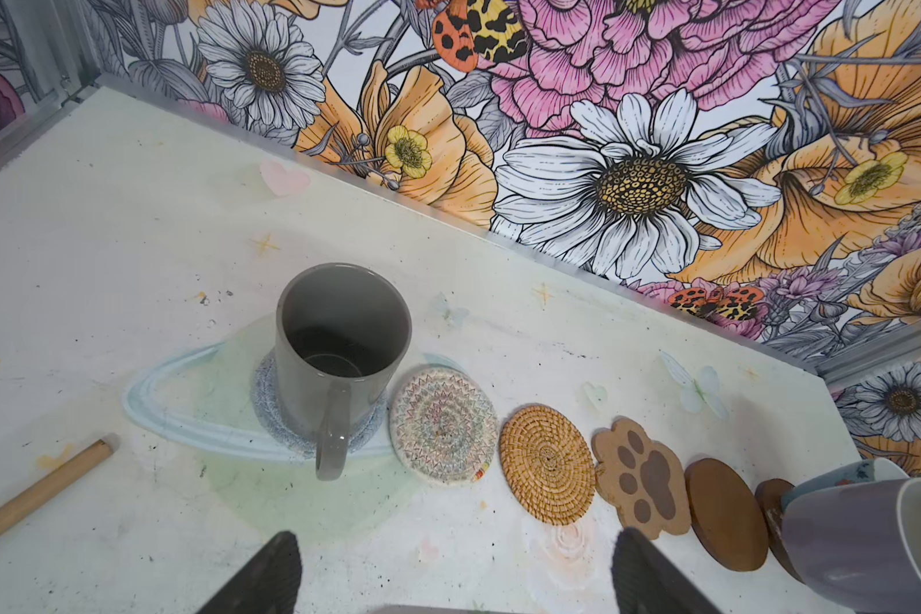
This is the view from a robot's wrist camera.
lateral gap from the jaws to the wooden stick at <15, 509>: 0.25 m to the left
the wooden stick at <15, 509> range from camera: 0.22 m
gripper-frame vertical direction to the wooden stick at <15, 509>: down
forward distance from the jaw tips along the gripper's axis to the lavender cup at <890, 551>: 0.11 m
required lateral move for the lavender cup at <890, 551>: right
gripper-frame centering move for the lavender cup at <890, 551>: 0.30 m to the right and 0.16 m down
